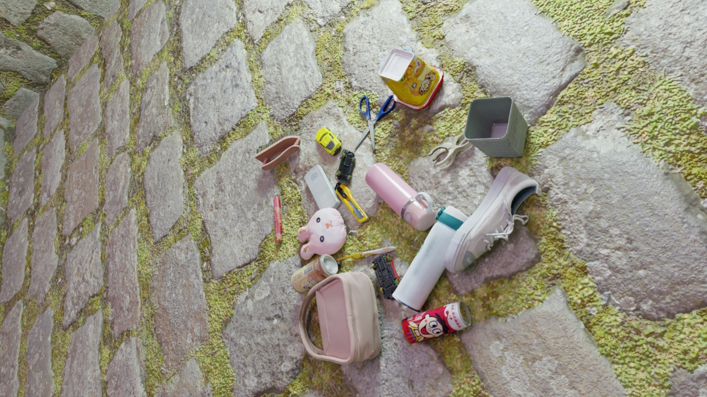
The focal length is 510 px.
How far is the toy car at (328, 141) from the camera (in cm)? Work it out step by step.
Edge pixels: (318, 130), (339, 152)
Actual size parallel to the image plane ~ 8.3 cm
Size in the image = sqrt((339 - 318)**2 + (152 - 130)**2) = 30 px
Distance from the camera = focal length * actual size / size in the image = 510 * 8.3 / 30 = 141.1 cm
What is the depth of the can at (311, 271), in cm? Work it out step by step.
Edge pixels: (292, 287), (335, 259)
Actual size parallel to the image plane ~ 12.2 cm
Size in the image = sqrt((335 - 292)**2 + (287 - 259)**2) = 51 px
Distance from the camera = focal length * actual size / size in the image = 510 * 12.2 / 51 = 122.0 cm
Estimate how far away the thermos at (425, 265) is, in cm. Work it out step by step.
Edge pixels: (458, 209), (405, 305)
Actual size parallel to the image plane ~ 22.9 cm
Size in the image = sqrt((458 - 405)**2 + (305 - 209)**2) = 110 px
Distance from the camera = focal length * actual size / size in the image = 510 * 22.9 / 110 = 106.2 cm
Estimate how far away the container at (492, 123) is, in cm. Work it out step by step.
Edge pixels: (465, 127), (527, 127)
Actual size parallel to the image plane ~ 12.5 cm
Size in the image = 527 - 465 = 62 px
Distance from the camera = focal length * actual size / size in the image = 510 * 12.5 / 62 = 102.8 cm
